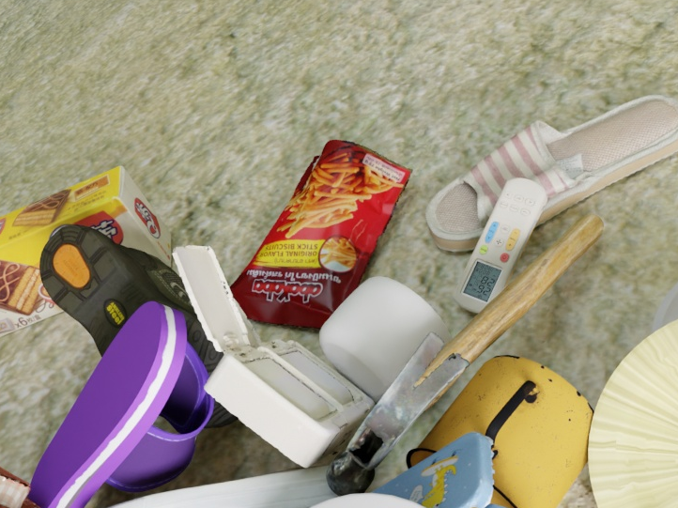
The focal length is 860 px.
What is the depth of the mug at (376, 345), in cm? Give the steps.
Edge pixels: (338, 371), (417, 294)
True size parallel to the image plane ~ 9.0 cm
Apparent size = sqrt((417 - 338)**2 + (371 - 294)**2) = 110 px
Depth = focal length * true size / apparent size = 860 * 9.0 / 110 = 70.4 cm
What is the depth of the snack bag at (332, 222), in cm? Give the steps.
Edge pixels: (377, 154), (268, 323)
True size parallel to the image plane ~ 20.2 cm
Apparent size = sqrt((377 - 268)**2 + (323 - 154)**2) = 201 px
Depth = focal length * true size / apparent size = 860 * 20.2 / 201 = 86.4 cm
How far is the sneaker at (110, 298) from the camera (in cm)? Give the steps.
Edge pixels: (40, 272), (219, 354)
True size parallel to the image plane ~ 18.5 cm
Apparent size = sqrt((219 - 40)**2 + (354 - 272)**2) = 197 px
Depth = focal length * true size / apparent size = 860 * 18.5 / 197 = 80.8 cm
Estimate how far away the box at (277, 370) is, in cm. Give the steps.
Edge pixels: (173, 251), (357, 426)
True size parallel to the image plane ~ 19.0 cm
Apparent size = sqrt((357 - 173)**2 + (426 - 251)**2) = 254 px
Depth = focal length * true size / apparent size = 860 * 19.0 / 254 = 64.3 cm
